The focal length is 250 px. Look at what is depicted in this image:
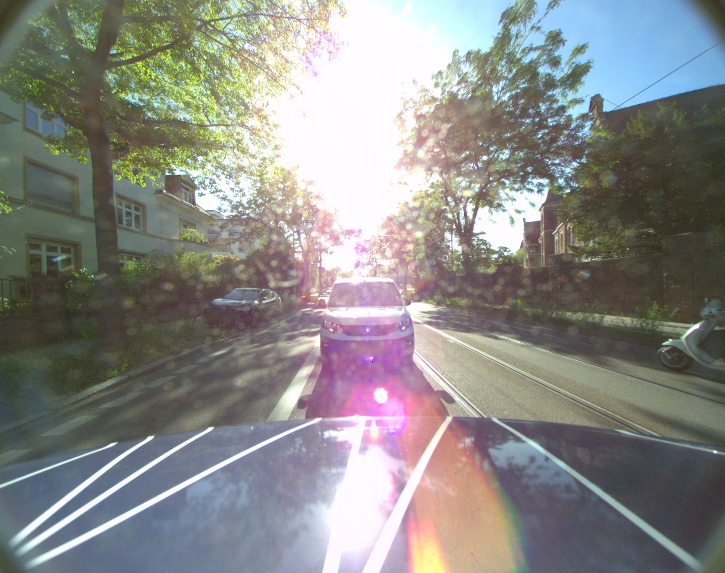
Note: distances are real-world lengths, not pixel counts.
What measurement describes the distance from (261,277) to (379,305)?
24.3 meters

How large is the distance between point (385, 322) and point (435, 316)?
10.1 m

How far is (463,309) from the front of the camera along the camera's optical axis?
1553 centimetres

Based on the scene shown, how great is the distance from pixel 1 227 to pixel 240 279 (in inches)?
522

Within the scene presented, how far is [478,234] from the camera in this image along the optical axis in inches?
1712

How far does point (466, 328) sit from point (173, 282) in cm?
1314

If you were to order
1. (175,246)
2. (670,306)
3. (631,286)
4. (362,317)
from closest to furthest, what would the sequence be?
(362,317) → (670,306) → (631,286) → (175,246)

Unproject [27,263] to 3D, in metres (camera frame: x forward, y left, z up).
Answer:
(10.43, 13.79, 1.05)

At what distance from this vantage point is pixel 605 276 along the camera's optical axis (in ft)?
34.2

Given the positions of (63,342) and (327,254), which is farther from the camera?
(327,254)

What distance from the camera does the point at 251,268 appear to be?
1075 inches

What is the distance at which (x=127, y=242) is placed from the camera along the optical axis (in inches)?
593

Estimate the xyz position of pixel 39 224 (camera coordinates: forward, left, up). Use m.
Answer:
(10.85, 13.84, 2.75)

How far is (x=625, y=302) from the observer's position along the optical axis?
381 inches

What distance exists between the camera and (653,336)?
6.13 m

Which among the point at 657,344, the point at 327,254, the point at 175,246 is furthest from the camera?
the point at 327,254

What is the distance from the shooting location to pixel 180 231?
2002cm

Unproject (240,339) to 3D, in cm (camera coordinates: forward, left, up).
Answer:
(902, 437, -177)

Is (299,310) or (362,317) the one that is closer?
(362,317)

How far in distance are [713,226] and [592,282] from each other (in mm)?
5286

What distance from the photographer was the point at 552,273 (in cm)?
1311

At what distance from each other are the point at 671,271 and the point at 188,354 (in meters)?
14.6

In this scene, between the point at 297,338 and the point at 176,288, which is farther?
the point at 176,288
